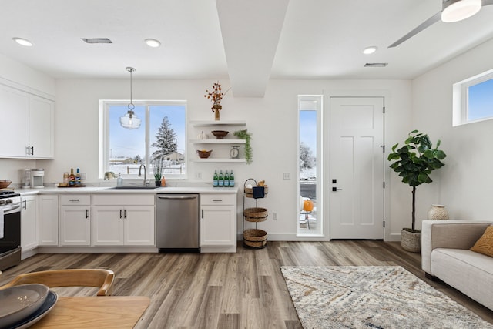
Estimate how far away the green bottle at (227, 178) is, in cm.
384.8
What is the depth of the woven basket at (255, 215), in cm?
349.8
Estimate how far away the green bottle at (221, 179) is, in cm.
384.6
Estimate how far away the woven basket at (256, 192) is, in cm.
355.7
